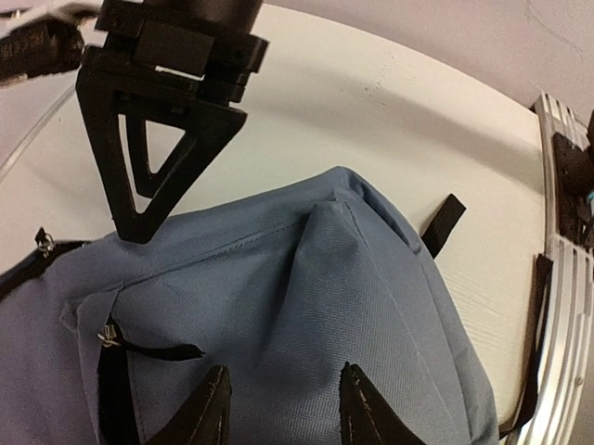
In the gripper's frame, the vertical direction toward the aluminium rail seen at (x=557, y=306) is down.
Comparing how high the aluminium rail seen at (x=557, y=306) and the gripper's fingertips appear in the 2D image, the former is higher.
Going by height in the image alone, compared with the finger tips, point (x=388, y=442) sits lower.
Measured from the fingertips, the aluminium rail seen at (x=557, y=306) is 0.366 metres away.
